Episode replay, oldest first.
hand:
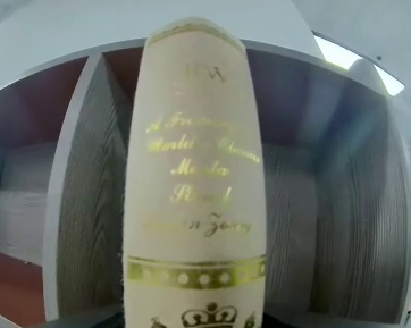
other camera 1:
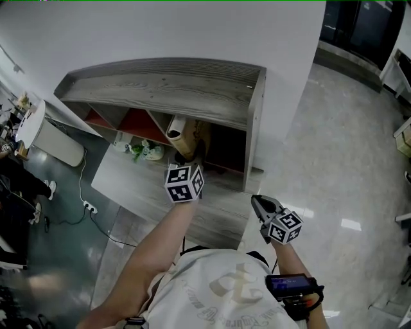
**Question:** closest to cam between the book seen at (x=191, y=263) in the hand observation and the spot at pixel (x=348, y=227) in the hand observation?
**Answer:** The book seen at (x=191, y=263) in the hand observation

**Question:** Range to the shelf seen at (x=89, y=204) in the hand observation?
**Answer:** Approximately 10.4 centimeters

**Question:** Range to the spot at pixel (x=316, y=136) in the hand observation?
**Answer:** Approximately 21.0 centimeters

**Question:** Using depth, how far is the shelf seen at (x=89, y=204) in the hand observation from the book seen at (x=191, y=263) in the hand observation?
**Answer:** Approximately 10.2 centimeters

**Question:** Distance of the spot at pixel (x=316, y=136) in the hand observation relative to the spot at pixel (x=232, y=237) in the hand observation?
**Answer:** Approximately 22.1 centimeters

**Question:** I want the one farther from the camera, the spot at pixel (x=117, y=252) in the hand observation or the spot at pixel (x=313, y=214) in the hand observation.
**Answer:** The spot at pixel (x=313, y=214) in the hand observation

